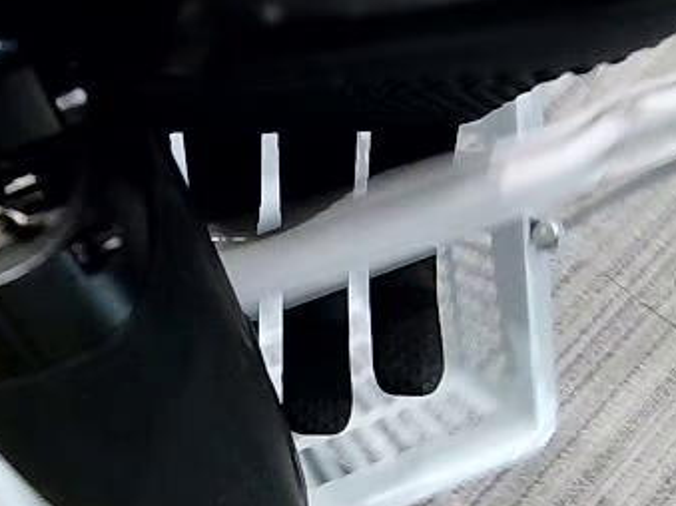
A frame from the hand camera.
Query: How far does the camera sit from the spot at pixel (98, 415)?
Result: The spot at pixel (98, 415) sits about 62 millimetres away.
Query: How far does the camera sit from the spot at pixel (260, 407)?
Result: The spot at pixel (260, 407) sits about 80 millimetres away.
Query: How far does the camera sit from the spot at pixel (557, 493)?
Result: The spot at pixel (557, 493) sits about 603 millimetres away.
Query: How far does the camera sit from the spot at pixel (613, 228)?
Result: The spot at pixel (613, 228) sits about 732 millimetres away.
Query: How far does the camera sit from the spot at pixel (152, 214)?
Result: The spot at pixel (152, 214) sits about 61 millimetres away.
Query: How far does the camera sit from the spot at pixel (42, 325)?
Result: The spot at pixel (42, 325) sits about 55 millimetres away.
